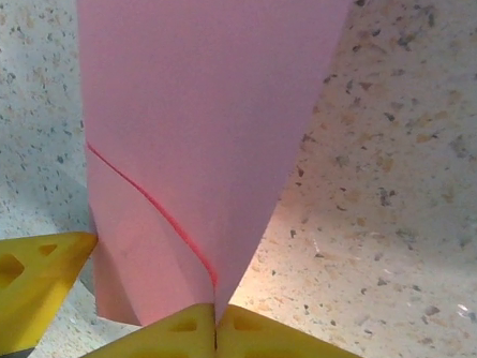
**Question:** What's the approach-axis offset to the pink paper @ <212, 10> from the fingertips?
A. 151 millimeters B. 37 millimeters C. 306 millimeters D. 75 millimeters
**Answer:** B

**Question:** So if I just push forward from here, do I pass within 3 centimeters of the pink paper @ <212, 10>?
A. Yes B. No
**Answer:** B

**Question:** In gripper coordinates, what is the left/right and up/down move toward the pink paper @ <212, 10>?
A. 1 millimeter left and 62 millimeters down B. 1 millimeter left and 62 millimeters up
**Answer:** B

